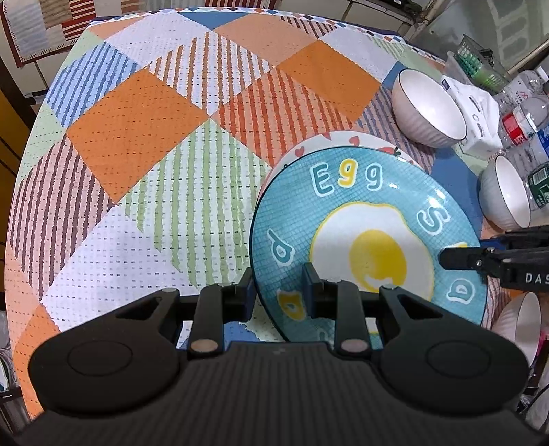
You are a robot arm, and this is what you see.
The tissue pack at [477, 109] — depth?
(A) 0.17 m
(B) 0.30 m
B

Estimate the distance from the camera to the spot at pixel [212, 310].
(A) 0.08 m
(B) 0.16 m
A

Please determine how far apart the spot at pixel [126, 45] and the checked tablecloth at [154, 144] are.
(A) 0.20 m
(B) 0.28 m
A

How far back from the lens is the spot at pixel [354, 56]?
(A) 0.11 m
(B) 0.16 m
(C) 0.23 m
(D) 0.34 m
D

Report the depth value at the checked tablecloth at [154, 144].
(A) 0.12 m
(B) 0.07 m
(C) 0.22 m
C

